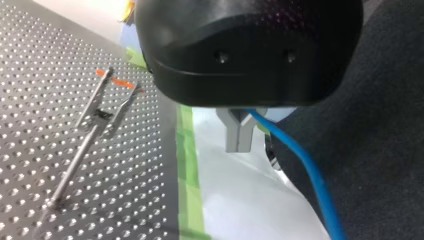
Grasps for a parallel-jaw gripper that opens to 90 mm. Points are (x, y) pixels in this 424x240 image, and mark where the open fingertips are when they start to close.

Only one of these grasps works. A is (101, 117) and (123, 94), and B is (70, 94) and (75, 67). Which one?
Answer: A

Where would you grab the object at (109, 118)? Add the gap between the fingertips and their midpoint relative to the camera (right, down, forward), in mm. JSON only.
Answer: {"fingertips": [[63, 89], [148, 117]], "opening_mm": 74, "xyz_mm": [-90, -21, 259]}

